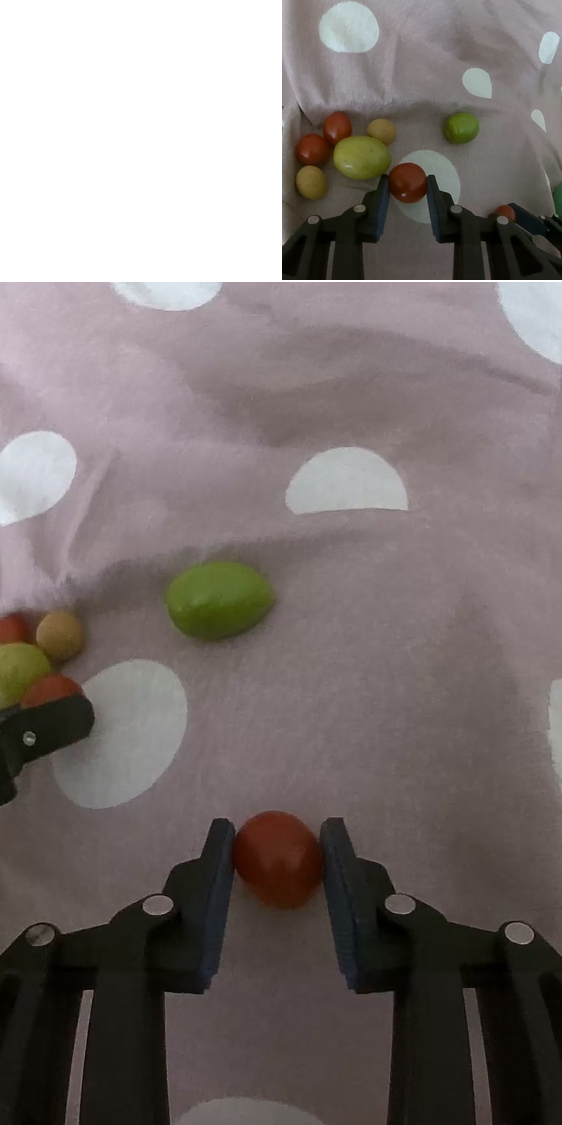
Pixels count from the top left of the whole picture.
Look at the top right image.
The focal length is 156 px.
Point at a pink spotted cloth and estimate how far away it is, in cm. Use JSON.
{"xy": [422, 64], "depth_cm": 16.4}
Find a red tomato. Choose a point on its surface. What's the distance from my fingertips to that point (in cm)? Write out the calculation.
Where the fingertips would meet: at (409, 181), depth ~ 13.1 cm
Red tomato: at (407, 188), depth ~ 10.7 cm
Forward = object depth - fingertip depth = 10.7 - 13.1 = -2.4 cm
Right of the fingertips ~ -0.1 cm
Down from the fingertips ~ -0.1 cm
Straight-line distance = sqrt(forward**2 + right**2 + down**2) = sqrt((-2.4)**2 + (-0.1)**2 + (-0.1)**2) = 2.4 cm
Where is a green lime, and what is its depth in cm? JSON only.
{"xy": [461, 128], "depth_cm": 15.0}
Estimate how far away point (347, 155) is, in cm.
10.5
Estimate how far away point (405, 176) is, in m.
0.110
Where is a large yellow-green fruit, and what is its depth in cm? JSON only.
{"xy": [362, 157], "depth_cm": 10.7}
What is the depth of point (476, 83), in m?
0.211
